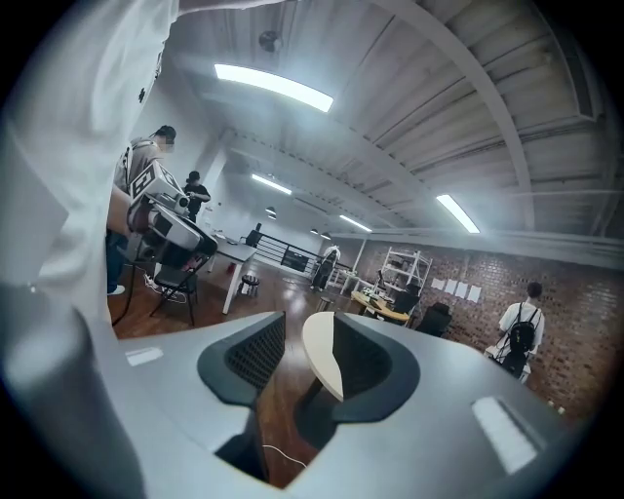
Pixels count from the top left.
1. Along the viewing direction, how far away is the surface at column 306, row 146? No need to be exact. Use a full sentence.
The estimated depth of the surface at column 306, row 146 from the camera is 7 ft.
2. Need depth of the surface at column 265, row 132 from the camera. No need to be exact. Use a full sentence.
From where the picture was taken, the surface at column 265, row 132 is about 6 ft away.
3. Distance from the surface at column 446, row 262 to the surface at column 414, row 134? No need to be exact. Use a full sentence.
From the surface at column 414, row 134 to the surface at column 446, row 262 it is 8 ft.
4. Measure how much further back the surface at column 446, row 262 is relative to the surface at column 293, row 380. No need to be exact. Use a full sentence.
Subtracting the depth of the surface at column 293, row 380 from that of the surface at column 446, row 262 gives 4 ft.
5. delta depth the surface at column 358, row 169 vs the surface at column 414, row 134? No need to be exact. Use a full sentence.
Along the optical axis, the surface at column 358, row 169 lies beyond the surface at column 414, row 134 by 4 ft.
6. Estimate depth: the surface at column 408, row 264. No need to be exact. Use a full sentence.
In this image, the depth of the surface at column 408, row 264 is roughly 9 ft.
